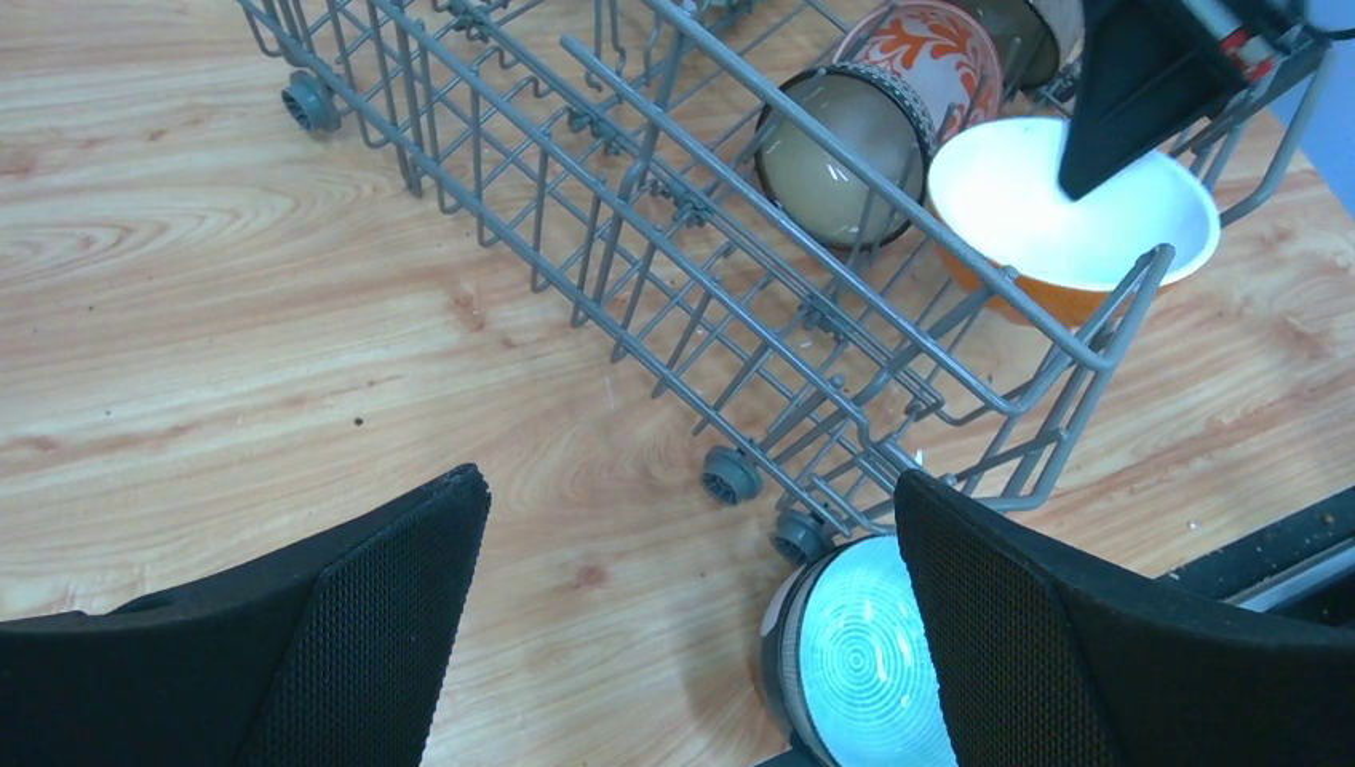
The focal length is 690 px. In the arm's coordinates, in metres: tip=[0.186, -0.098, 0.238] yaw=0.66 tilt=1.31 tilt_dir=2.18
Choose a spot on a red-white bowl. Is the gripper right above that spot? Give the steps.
Red-white bowl: pixel (943, 48)
Where the gripper would land: (595, 610)
Offset right in the image ~ 0.171 m
Offset up in the image ~ 0.315 m
Image right, in the arm's axes = (cos(yaw), sin(yaw)) = (cos(0.66), sin(0.66)) = (0.790, 0.613)
Image up, in the arm's axes = (-sin(yaw), cos(yaw)) = (-0.613, 0.790)
Move = offset right * image right + offset up * image up = 0.171 * (0.790, 0.613) + 0.315 * (-0.613, 0.790) = (-0.058, 0.354) m
Goal = tip + move = (0.186, -0.098) + (-0.058, 0.354) = (0.128, 0.256) m
Length of the move = sqrt((-0.058)**2 + 0.354**2) = 0.359 m
Lined up (within 0.02 m)? 0.359 >= 0.02, so no
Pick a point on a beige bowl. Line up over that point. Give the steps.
Beige bowl: pixel (828, 190)
Where the gripper would land: (595, 610)
Offset right in the image ~ 0.136 m
Offset up in the image ~ 0.281 m
Image right, in the arm's axes = (cos(yaw), sin(yaw)) = (cos(0.66), sin(0.66)) = (0.790, 0.613)
Image up, in the arm's axes = (-sin(yaw), cos(yaw)) = (-0.613, 0.790)
Move = offset right * image right + offset up * image up = 0.136 * (0.790, 0.613) + 0.281 * (-0.613, 0.790) = (-0.065, 0.305) m
Goal = tip + move = (0.186, -0.098) + (-0.065, 0.305) = (0.121, 0.207) m
Length of the move = sqrt((-0.065)**2 + 0.305**2) = 0.312 m
Lined up before the move (within 0.02 m)? 0.312 >= 0.02, so no
